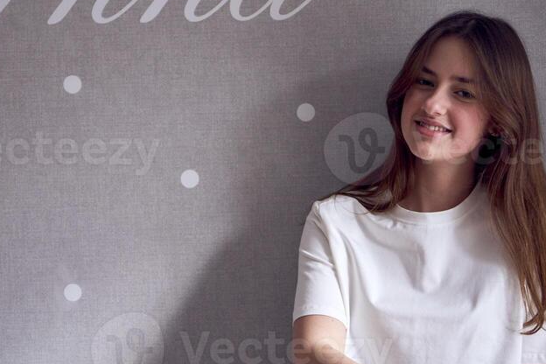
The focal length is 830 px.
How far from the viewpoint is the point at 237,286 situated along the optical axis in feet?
4.94

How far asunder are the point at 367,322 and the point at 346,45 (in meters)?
0.49

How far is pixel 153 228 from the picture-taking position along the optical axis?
149 cm

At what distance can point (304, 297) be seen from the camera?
1385 millimetres

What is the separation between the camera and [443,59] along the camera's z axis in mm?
1394

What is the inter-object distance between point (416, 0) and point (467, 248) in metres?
0.45

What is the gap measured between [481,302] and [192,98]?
0.61 meters

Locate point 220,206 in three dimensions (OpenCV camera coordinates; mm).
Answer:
(-98, 44, 1500)

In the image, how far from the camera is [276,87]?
4.93ft

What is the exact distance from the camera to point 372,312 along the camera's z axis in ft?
4.64

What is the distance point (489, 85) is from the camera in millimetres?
1379

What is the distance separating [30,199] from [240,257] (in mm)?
399

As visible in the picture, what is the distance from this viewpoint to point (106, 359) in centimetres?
149

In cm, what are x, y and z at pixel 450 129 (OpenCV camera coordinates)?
(29, -9, 139)

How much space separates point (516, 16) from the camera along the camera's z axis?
5.02ft

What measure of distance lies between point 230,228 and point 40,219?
35 centimetres

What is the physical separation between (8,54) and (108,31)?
0.62 ft

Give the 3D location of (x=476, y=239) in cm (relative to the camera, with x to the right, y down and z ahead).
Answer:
(34, 10, 143)
